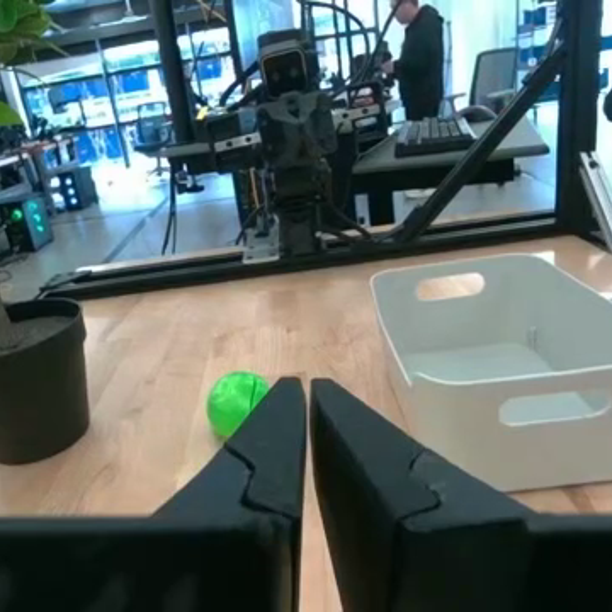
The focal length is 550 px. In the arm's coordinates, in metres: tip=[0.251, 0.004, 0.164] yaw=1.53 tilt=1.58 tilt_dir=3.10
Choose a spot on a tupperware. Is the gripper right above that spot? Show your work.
Tupperware: pixel (519, 361)
Where the gripper would land: below the image
Gap right in the image ~ 0.175 m
Gap up in the image ~ 0.308 m
Image right, in the arm's axes = (cos(yaw), sin(yaw)) = (cos(1.53), sin(1.53)) = (0.041, 0.999)
Image up, in the arm's axes = (-sin(yaw), cos(yaw)) = (-0.999, 0.041)
Move = gap right * image right + gap up * image up = 0.175 * (0.041, 0.999) + 0.308 * (-0.999, 0.041) = (-0.301, 0.187) m
New position = tip + move = (0.251, 0.004) + (-0.301, 0.187) = (-0.050, 0.191) m
Distance to move = sqrt((-0.301)**2 + 0.187**2) = 0.354 m
Lined up (within 0.02 m)? 0.354 >= 0.02, so no
